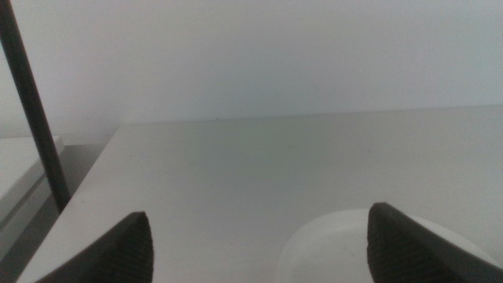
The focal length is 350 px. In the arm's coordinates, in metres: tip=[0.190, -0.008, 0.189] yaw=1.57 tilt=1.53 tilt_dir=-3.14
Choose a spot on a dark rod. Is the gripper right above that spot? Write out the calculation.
Dark rod: at (12, 45)
Going straight down, the gripper lands: below the picture
Error right in the picture ≈ -0.241 m
Error up in the picture ≈ 0.271 m
Picture right, in the arm's axes = (cos(yaw), sin(yaw)) = (cos(1.57), sin(1.57)) = (0.001, 1.000)
Picture up, in the arm's axes = (-sin(yaw), cos(yaw)) = (-1.000, 0.001)
Move = error right × picture right + error up × picture up = -0.241 × (0.001, 1.000) + 0.271 × (-1.000, 0.001) = (-0.271, -0.241) m
Target = tip + move = (0.190, -0.008) + (-0.271, -0.241) = (-0.081, -0.249) m
Length of the move = √((-0.271)² + (-0.241)²) = 0.363 m
Lined up (within 0.02 m)? 0.363 ≥ 0.02, so no
